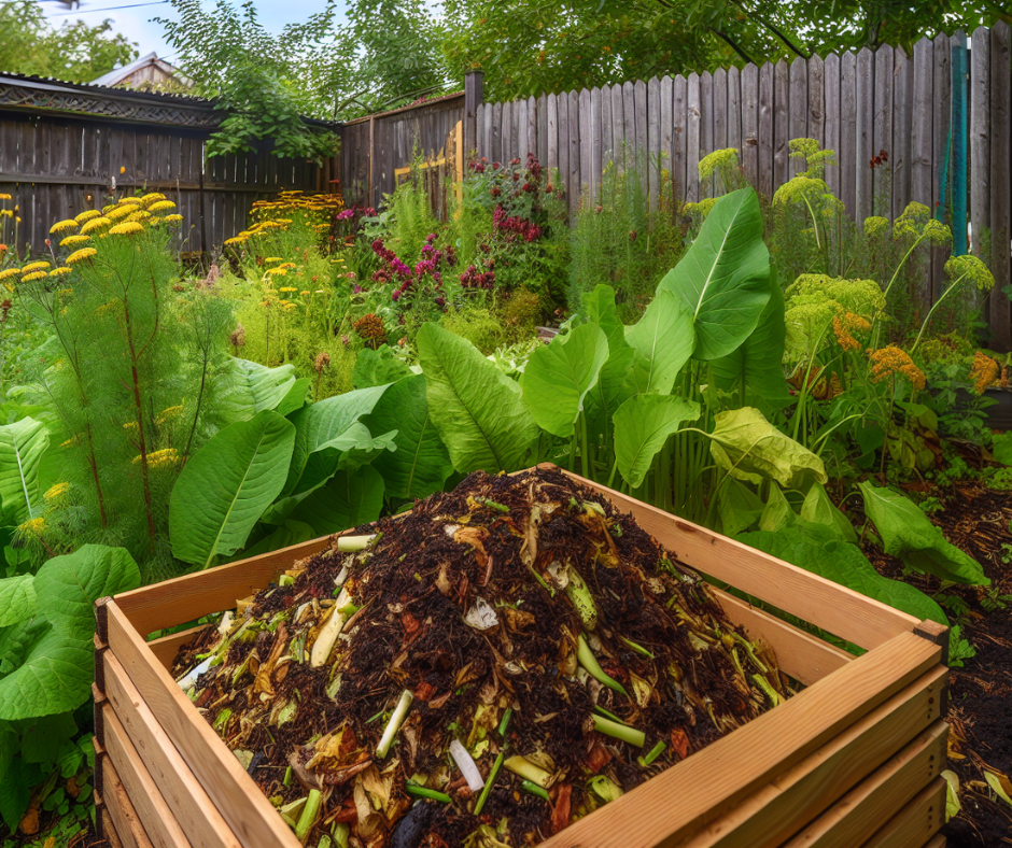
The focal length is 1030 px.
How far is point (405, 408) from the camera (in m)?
2.773
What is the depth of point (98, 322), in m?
2.502
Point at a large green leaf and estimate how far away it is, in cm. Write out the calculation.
Pixel: (844, 568)
Endpoints: (743, 534), (947, 620)
Size in the image = sqrt((947 - 743)**2 + (620 - 534)**2) = 221 px
Real size ~ 52.4 cm
Distance = focal length * real size / size in the image = 1030 * 52.4 / 221 = 244.2 cm
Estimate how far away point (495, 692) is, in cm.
201.4
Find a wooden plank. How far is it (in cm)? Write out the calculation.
Pixel: (770, 577)
Endpoints: (571, 475), (910, 631)
Size in the image = sqrt((910 - 571)**2 + (631 - 475)**2) = 373 px
Real size ~ 82.8 cm
Distance = focal length * real size / size in the image = 1030 * 82.8 / 373 = 228.6 cm
